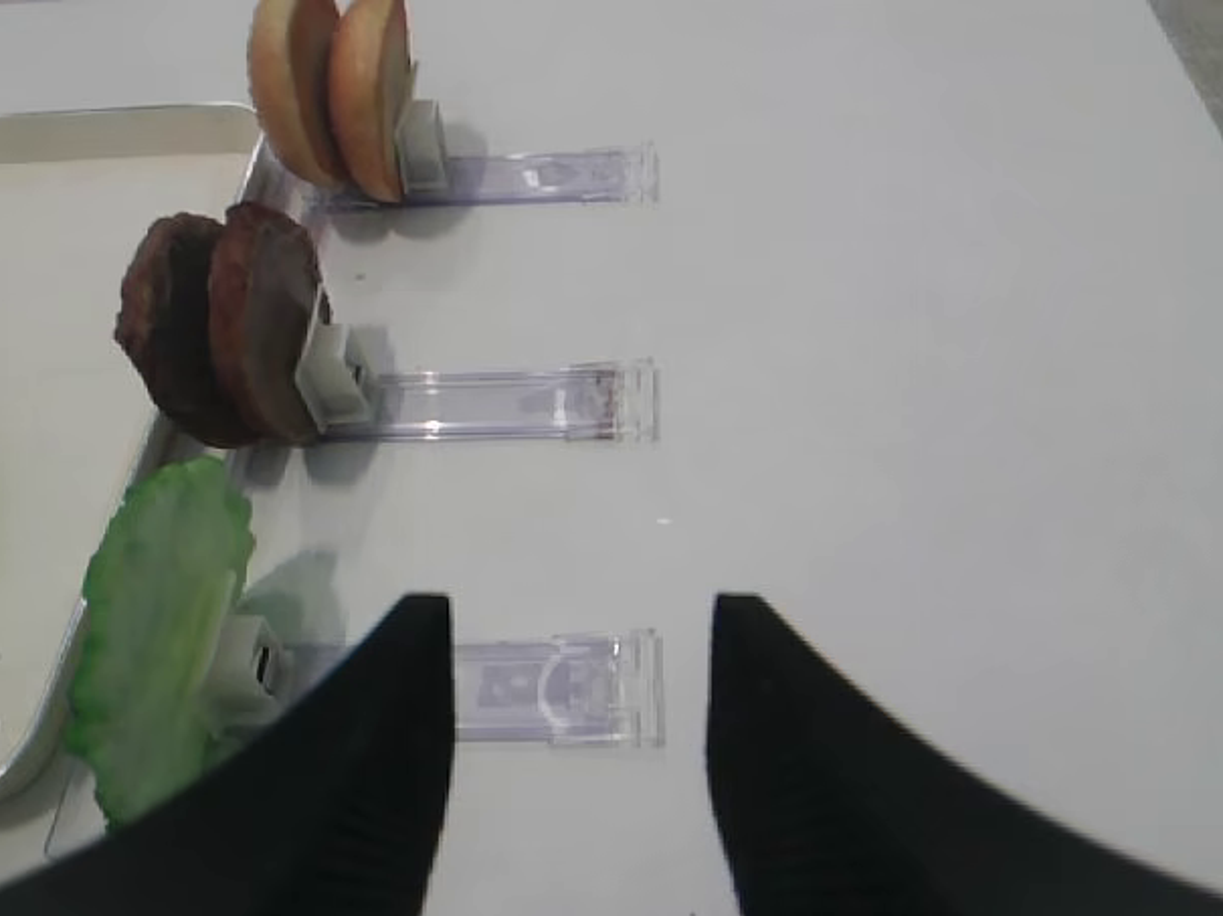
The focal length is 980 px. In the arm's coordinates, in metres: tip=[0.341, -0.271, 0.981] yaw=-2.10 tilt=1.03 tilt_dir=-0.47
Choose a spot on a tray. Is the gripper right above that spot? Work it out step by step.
Tray: pixel (43, 413)
Spot straight below the gripper: below the image
Gap right in the image ≈ -0.253 m
Gap up in the image ≈ 0.223 m
Image right, in the arm's axes = (cos(yaw), sin(yaw)) = (cos(-2.10), sin(-2.10)) = (-0.505, -0.863)
Image up, in the arm's axes = (-sin(yaw), cos(yaw)) = (0.863, -0.505)
Move = gap right × image right + gap up × image up = -0.253 × (-0.505, -0.863) + 0.223 × (0.863, -0.505) = (0.320, 0.106) m
Target = tip + move = (0.341, -0.271) + (0.320, 0.106) = (0.661, -0.165) m
Length of the move = √(0.320² + 0.106²) = 0.337 m
Lined up (within 0.02 m)? 0.337 ≥ 0.02, so no
